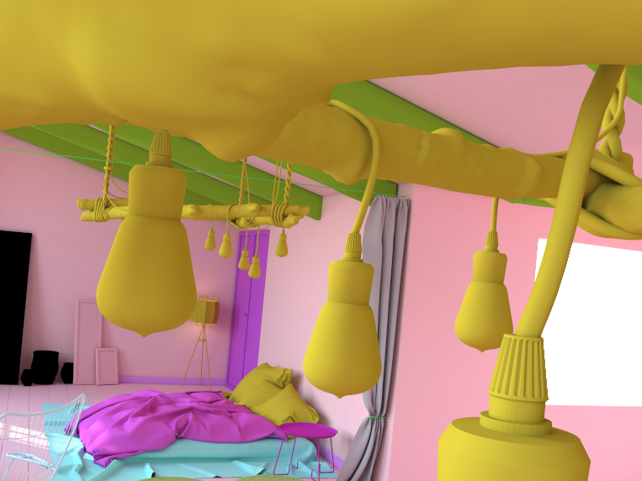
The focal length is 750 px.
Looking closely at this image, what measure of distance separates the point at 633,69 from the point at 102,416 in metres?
6.58

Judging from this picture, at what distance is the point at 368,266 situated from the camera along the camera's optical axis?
3.10ft

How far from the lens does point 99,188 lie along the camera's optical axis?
1161 cm

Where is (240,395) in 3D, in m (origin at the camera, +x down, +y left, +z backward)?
(1.91, 1.00, -9.15)

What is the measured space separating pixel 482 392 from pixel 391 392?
0.93 metres

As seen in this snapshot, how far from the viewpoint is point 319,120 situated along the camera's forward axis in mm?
915

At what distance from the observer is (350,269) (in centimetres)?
93

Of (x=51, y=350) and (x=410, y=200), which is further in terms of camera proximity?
(x=51, y=350)

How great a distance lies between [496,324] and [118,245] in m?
0.73

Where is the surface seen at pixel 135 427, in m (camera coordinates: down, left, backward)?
(1.85, 1.84, -7.34)

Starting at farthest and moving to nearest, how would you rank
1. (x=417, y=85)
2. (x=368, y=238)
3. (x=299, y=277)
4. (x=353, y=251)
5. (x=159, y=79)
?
(x=299, y=277) > (x=368, y=238) > (x=417, y=85) > (x=353, y=251) > (x=159, y=79)

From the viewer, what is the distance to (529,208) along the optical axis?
285 inches

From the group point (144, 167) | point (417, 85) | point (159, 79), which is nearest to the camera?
point (159, 79)

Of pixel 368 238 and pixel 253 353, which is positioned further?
pixel 253 353

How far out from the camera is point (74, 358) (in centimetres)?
1120

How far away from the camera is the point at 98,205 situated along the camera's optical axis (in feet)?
19.9

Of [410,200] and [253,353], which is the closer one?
[410,200]

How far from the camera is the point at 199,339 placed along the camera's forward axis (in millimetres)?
11805

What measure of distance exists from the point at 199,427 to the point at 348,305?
23.2ft

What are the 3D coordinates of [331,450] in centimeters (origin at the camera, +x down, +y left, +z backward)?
(214, -11, -752)

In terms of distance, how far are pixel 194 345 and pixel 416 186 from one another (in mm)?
6461

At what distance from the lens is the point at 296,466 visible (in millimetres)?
7582

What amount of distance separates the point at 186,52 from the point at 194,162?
824 centimetres
